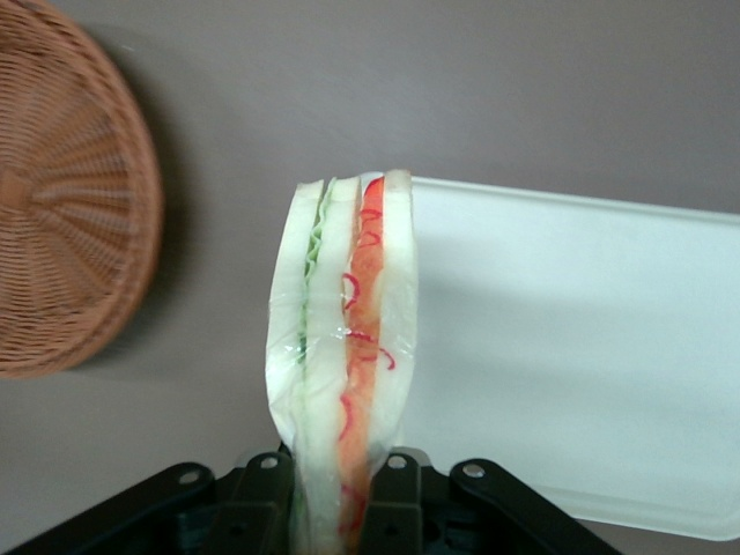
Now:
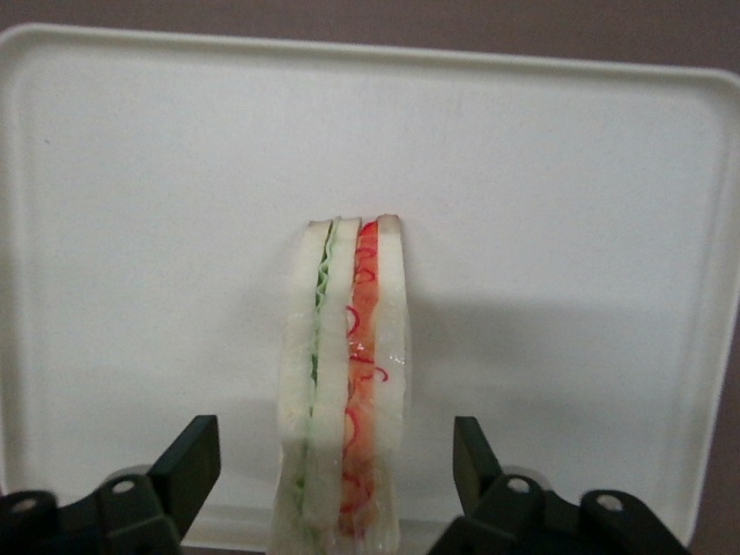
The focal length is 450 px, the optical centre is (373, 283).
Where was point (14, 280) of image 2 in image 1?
hidden
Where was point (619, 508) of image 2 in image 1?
on the gripper
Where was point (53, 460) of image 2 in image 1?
hidden
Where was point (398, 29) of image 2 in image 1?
[600, 183]
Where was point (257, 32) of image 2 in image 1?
[509, 180]
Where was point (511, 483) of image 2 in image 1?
on the gripper
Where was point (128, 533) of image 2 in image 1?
on the gripper
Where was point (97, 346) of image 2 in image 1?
hidden
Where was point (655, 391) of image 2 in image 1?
out of view
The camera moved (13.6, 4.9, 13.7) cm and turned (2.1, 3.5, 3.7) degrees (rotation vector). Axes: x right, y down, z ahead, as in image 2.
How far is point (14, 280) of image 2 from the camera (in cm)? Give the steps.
In image 1: hidden, so can't triangulate
Depth by eye ≈ 23.5 cm
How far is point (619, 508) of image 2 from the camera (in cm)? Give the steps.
In image 1: it moves with the camera, so can't triangulate
Depth by eye ≈ 9.6 cm
